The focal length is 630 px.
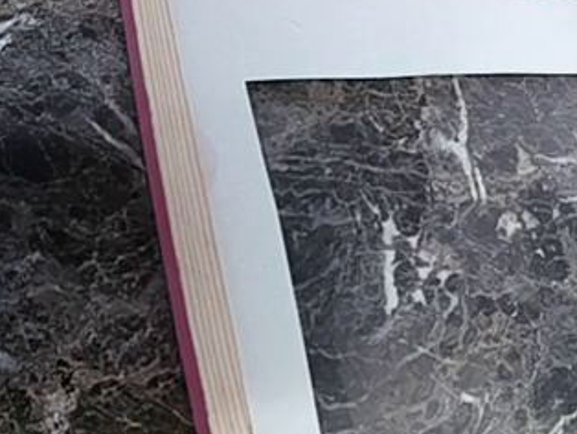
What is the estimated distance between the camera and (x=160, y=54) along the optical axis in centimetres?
22.1

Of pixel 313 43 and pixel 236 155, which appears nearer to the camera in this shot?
pixel 236 155

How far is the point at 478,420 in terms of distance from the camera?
0.251 meters

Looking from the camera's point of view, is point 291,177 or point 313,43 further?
point 313,43

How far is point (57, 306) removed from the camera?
0.201m

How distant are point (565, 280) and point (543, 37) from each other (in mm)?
137

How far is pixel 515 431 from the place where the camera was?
257 mm

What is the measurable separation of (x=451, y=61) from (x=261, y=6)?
0.098 meters

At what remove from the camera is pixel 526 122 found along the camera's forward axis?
30.6cm

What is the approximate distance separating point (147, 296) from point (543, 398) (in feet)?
0.600

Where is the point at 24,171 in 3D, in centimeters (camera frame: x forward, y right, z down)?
(20.8, -9.2, -1.6)

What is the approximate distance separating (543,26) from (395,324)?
20.1 centimetres

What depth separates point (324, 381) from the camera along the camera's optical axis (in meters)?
0.230

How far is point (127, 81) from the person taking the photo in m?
0.232

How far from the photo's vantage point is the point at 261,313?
0.226 metres

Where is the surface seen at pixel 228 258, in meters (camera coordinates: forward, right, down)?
(0.226, -0.021, 0.015)

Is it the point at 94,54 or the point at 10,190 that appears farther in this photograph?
the point at 94,54

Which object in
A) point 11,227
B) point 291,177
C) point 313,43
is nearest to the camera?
point 11,227

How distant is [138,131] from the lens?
0.229 meters

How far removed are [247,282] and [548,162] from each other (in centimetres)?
17.5

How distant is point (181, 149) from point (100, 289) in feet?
0.188

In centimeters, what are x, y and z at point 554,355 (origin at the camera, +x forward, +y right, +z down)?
(27.5, 12.5, 6.5)

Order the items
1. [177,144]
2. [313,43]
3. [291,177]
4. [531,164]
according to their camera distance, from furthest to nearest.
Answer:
1. [531,164]
2. [313,43]
3. [291,177]
4. [177,144]
